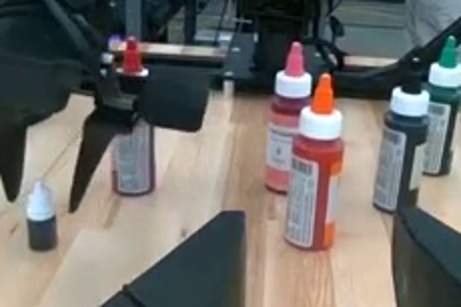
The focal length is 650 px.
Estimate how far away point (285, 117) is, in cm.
50.1
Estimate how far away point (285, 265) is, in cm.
43.0
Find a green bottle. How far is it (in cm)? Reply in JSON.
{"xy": [445, 91], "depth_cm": 54.8}
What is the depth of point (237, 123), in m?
0.663
